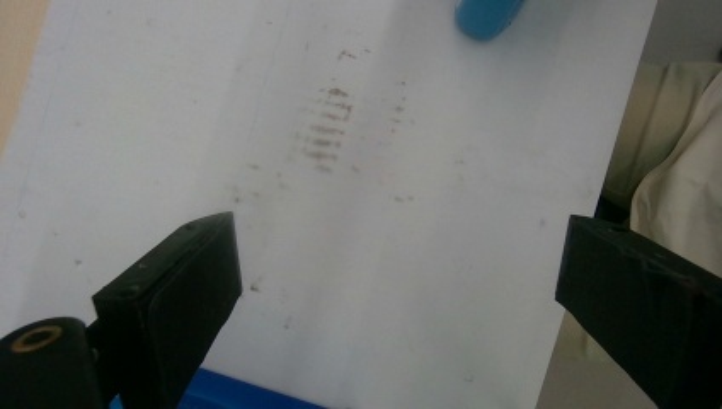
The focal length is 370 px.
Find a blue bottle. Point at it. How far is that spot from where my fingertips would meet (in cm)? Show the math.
Where the fingertips would meet: at (392, 229), depth ≈ 11.4 cm
Blue bottle: at (484, 16), depth ≈ 28.1 cm
Ahead = object depth - fingertip depth = 28.1 - 11.4 = 16.7 cm
Right of the fingertips ≈ 8.5 cm
Down from the fingertips ≈ -15.2 cm
Straight-line distance = √(ahead² + right² + down²) = √(16.7² + 8.5² + (-15.2)²) = 24.1 cm
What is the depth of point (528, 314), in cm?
30.9
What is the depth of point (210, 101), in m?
0.317
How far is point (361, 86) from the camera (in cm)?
31.5
